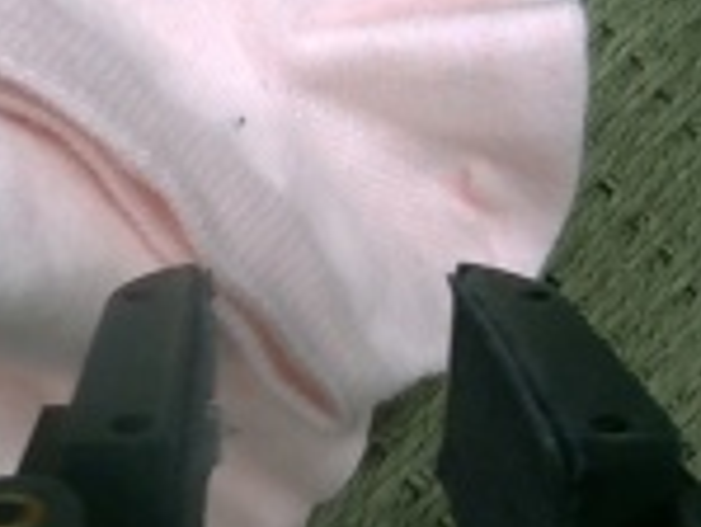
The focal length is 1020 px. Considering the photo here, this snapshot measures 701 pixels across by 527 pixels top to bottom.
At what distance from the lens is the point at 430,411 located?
20.2cm

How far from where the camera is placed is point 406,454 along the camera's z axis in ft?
0.651

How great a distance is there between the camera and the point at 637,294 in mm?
224

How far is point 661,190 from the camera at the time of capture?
0.765ft

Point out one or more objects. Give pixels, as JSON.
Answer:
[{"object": "pink sock", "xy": [265, 124]}]

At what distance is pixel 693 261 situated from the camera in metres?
0.232

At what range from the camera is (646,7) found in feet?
0.800
